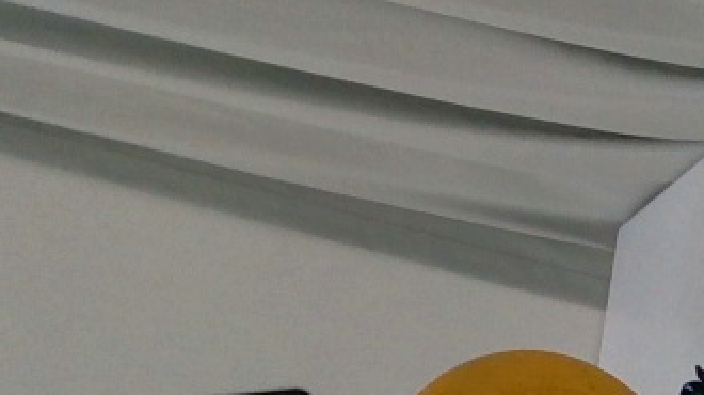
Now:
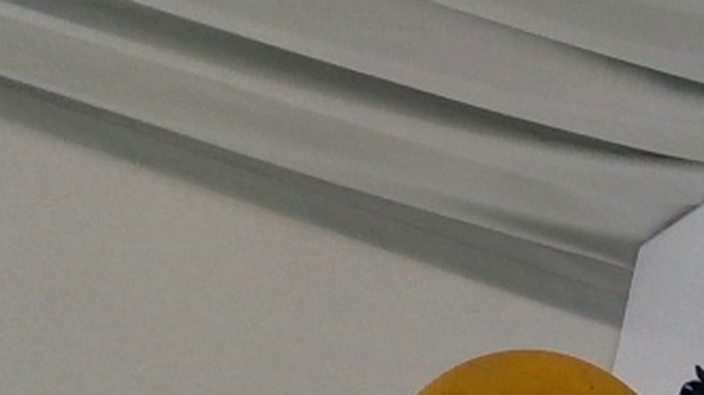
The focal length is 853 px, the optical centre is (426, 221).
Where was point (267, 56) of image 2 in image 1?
[234, 64]
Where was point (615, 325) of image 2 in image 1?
[599, 307]
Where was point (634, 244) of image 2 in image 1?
[613, 226]
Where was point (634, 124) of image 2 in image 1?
[599, 107]
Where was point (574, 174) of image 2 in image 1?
[547, 160]
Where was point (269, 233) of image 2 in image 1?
[253, 240]
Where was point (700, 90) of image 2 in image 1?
[658, 69]
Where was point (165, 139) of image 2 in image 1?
[144, 154]
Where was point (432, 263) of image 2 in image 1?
[415, 259]
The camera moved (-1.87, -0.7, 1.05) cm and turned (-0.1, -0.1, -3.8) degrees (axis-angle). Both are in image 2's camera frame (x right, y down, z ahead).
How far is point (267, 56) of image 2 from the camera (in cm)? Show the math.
In image 1: (234, 64)
Lens distortion: small
With the camera's turn undone = (234, 64) rotated by (0.1, 0.1, 3.8) degrees = (246, 50)
Disparity in x = 246 - 267 = -21 px
Pixels from centre = 246 - 426 = -180 px
Depth = (focal length * move right - pixels from centre * move ahead) / disparity = (853 * (-1.87) - (-180) * 1.05) / (-21) = (-1595.11 - (-189)) / (-21) = -1406.11 / (-21) = 67.0 cm
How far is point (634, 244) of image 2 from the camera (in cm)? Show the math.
In image 1: (613, 226)
Lens distortion: small
With the camera's turn undone = (613, 226) rotated by (0.1, 0.1, 3.8) degrees = (614, 237)
Disparity in x = 614 - 634 = -20 px
Pixels from centre = 614 - 426 = 188 px
Depth = (focal length * move right - pixels from centre * move ahead) / disparity = (853 * (-1.87) - 188 * 1.05) / (-20) = (-1595.11 - 197.4) / (-20) = -1792.51 / (-20) = 89.6 cm
